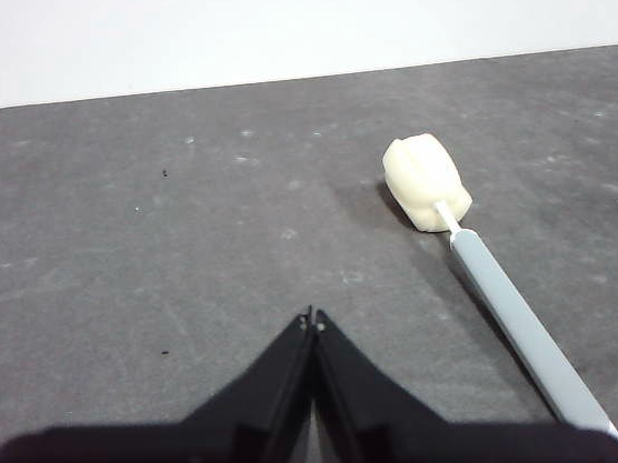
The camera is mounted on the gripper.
[request] Looking at this photo, what's the depth of the spot at <336, 81>?
[reply] 729 millimetres
[request] How far away does the spot at <49, 311> sit from the point where this was shot?
[reply] 327 millimetres
[request] Determine whether the spot at <408, 323> is positioned at a distance of less than 130 millimetres from the camera. True or false?
[reply] false
[request] Give me the direct distance from the spot at <514, 235> to the spot at <336, 81>.
[reply] 425 millimetres
[request] depth check: the spot at <354, 195> vs the spot at <41, 7>, which is farther
[reply] the spot at <41, 7>
[request] Find the depth of the spot at <76, 248>.
[reply] 388 millimetres
